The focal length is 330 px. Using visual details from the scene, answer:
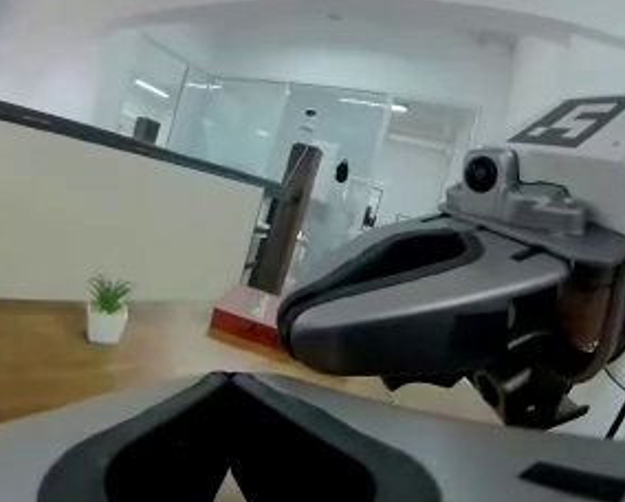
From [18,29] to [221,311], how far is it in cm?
485.3

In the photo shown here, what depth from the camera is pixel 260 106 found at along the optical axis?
388.2cm

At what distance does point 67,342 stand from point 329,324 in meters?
0.399

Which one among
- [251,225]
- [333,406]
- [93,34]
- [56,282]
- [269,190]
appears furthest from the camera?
[93,34]

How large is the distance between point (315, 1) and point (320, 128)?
2028 millimetres

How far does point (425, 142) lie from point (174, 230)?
3.379 metres

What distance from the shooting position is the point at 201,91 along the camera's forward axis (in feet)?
12.901

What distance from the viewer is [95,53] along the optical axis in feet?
8.011

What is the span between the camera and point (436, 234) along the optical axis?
6.10 inches

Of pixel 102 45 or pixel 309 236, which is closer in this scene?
pixel 102 45

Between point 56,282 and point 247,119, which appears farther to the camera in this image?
point 247,119

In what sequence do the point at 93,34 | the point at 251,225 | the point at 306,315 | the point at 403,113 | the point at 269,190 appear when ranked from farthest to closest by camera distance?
the point at 403,113 → the point at 93,34 → the point at 269,190 → the point at 251,225 → the point at 306,315

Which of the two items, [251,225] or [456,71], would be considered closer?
[251,225]

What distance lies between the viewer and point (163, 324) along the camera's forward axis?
49.1 cm

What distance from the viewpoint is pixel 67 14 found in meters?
2.351

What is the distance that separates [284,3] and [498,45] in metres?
2.320

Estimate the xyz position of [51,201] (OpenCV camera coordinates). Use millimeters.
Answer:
(-445, -78, 454)

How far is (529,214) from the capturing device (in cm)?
13.4

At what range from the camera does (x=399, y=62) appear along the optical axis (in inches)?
125.82

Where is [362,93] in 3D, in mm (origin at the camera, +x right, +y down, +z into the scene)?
(607, -1725, 3517)

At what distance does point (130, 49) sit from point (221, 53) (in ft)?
3.937

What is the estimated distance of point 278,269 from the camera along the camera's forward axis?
6.114ft

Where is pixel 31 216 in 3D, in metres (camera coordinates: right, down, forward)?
(-0.461, -0.047, 0.424)
